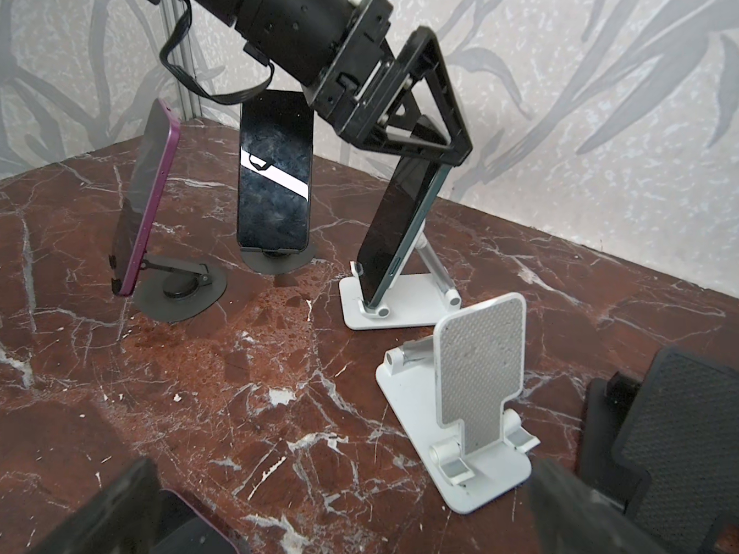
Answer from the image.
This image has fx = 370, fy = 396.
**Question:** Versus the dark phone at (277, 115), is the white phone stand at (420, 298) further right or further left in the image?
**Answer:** Right

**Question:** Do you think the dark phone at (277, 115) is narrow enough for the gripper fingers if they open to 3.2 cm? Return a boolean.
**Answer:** False

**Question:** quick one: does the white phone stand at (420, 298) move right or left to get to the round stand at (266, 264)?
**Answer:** Left

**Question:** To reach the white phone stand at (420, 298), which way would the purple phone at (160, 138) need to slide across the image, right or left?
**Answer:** Right

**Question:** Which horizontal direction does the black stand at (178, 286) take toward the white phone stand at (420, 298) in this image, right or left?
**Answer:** Right

